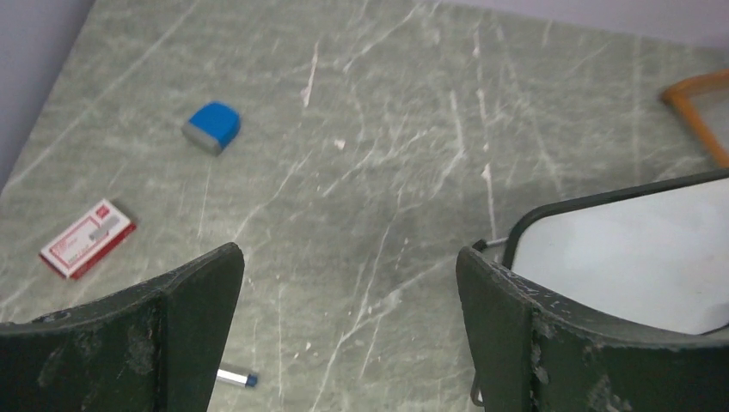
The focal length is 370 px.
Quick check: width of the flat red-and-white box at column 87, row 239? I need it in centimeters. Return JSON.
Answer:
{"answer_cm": 4.2}
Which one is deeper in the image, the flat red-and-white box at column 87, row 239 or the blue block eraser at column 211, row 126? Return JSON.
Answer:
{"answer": "blue block eraser"}
